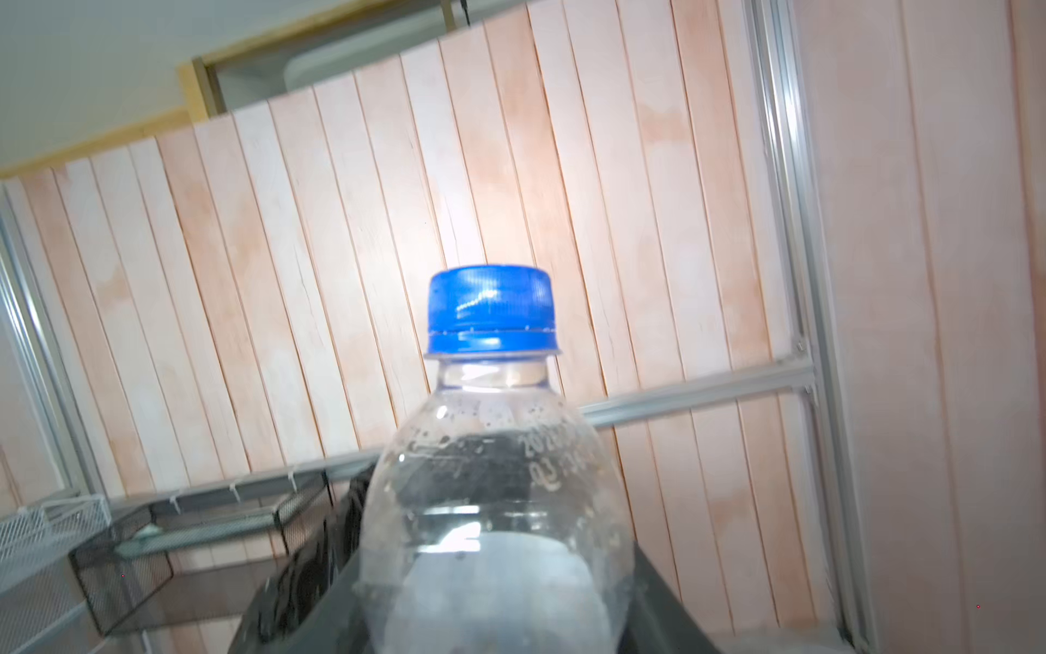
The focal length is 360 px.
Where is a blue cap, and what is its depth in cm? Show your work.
Position in the image: (477, 328)
Endpoints: (428, 311), (553, 306)
Apparent size = sqrt((553 - 428)**2 + (311 - 306)**2) = 125 px
Real size ~ 2.8 cm
Distance from the camera = focal length * real size / apparent size = 360 * 2.8 / 125 = 8.1 cm
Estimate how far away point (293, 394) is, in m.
0.628
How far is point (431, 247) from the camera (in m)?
0.583
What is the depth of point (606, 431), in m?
0.581
